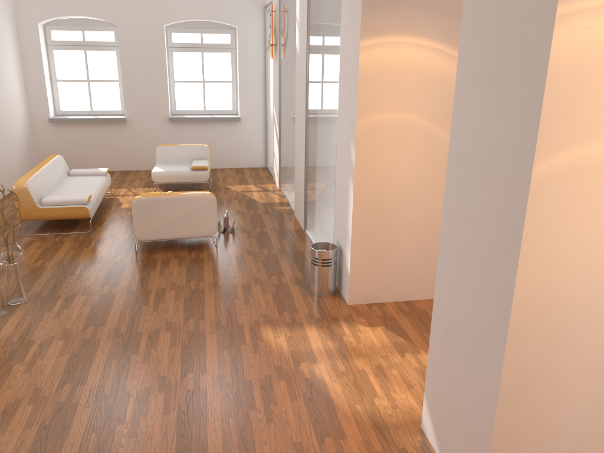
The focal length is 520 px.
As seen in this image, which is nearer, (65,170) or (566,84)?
(566,84)

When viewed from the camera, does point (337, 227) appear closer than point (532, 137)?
No

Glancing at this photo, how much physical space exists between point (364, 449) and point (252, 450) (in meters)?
0.63

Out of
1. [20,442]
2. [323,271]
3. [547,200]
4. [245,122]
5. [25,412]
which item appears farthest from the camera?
[245,122]

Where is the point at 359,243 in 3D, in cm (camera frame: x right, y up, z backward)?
(50, -15, -453)

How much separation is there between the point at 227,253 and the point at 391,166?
2327mm

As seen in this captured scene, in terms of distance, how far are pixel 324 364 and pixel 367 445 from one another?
0.84 m

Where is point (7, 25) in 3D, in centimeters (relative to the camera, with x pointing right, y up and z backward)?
(-480, 328, -852)

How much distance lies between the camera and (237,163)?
1035 centimetres

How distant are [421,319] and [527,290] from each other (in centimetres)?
237

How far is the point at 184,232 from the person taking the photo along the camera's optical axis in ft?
19.1

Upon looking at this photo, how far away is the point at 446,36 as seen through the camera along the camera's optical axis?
162 inches

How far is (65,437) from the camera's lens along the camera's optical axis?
3.02 meters

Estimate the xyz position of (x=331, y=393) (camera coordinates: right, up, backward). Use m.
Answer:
(0.20, -1.10, -3.45)

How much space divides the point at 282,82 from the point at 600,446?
6672mm

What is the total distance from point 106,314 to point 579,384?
3.60m

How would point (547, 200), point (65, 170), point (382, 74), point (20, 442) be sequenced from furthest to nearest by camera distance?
1. point (65, 170)
2. point (382, 74)
3. point (20, 442)
4. point (547, 200)

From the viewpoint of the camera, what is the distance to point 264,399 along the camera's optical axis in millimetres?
3381

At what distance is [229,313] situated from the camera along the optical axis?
4508 mm

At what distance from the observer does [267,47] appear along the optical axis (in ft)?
28.0

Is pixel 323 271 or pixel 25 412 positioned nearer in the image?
pixel 25 412

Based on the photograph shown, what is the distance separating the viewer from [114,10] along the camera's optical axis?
360 inches

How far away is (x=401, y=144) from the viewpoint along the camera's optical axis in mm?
4319
